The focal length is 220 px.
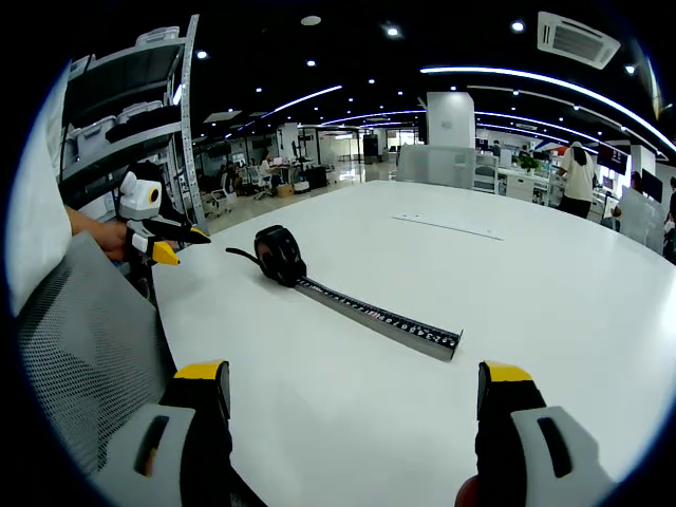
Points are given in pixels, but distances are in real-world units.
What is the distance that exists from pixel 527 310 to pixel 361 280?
0.255 meters

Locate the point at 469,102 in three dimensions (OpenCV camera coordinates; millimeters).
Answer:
(3018, -3867, 3933)

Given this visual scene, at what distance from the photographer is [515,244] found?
0.405 m

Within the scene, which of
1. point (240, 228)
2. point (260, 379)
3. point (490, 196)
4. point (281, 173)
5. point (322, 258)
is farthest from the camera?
point (281, 173)

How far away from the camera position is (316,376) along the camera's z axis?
0.194m

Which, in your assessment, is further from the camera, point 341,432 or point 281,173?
point 281,173

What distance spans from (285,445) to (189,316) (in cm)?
25.1

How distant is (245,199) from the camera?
15.904ft

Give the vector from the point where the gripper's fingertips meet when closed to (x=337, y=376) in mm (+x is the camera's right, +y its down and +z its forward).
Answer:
(-14, 50, 68)

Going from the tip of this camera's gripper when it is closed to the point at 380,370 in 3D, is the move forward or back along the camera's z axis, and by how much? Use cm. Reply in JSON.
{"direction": "forward", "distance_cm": 7.1}

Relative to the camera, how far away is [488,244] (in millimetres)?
413

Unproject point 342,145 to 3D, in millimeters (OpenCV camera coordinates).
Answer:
(-129, -3081, 5523)

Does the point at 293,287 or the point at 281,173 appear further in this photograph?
the point at 281,173

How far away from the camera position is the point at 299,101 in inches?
186.60

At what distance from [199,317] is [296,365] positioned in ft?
0.607

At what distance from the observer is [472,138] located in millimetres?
4305

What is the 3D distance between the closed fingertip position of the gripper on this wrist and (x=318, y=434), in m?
0.086

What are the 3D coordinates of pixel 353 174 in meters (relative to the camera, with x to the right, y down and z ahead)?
(0.137, -2.001, 5.068)

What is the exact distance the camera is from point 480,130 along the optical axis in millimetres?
5064

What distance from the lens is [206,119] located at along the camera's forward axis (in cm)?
404.0

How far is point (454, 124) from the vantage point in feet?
14.106

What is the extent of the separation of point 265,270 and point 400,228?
32.1 centimetres

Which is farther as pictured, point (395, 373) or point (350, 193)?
point (350, 193)

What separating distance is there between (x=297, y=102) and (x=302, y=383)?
21.113ft

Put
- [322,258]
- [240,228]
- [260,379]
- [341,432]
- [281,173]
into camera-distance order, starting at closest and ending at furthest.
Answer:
[341,432], [260,379], [322,258], [240,228], [281,173]

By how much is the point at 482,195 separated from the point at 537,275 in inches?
25.86

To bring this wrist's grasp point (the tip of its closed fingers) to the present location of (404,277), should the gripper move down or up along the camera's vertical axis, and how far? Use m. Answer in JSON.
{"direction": "up", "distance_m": 0.034}
